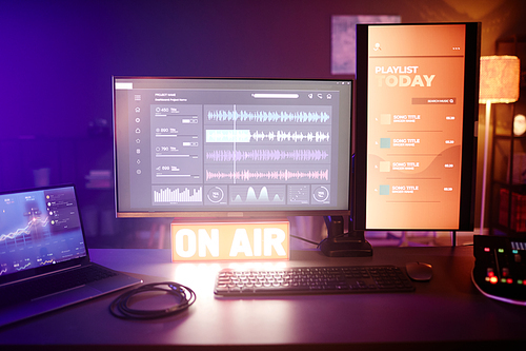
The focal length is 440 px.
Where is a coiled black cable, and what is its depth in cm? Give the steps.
Position in the image: (152, 314)
Endpoints: (109, 309), (195, 293)
Size in pixels = sqrt((195 - 109)**2 + (309 - 293)**2) = 87 px
Real size ~ 17.0 cm
Distance from the camera = focal length * real size / size in pixels = 440 * 17.0 / 87 = 86.0 cm
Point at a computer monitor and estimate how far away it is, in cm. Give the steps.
Position in the image: (230, 147)
Endpoints: (115, 147), (350, 149)
Size in pixels = sqrt((350 - 115)**2 + (149 - 147)**2) = 235 px
Real size ~ 59.6 cm
Distance from the camera = focal length * real size / size in pixels = 440 * 59.6 / 235 = 111.6 cm
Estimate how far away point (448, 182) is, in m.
1.140
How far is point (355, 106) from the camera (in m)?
1.130
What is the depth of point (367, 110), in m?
1.134
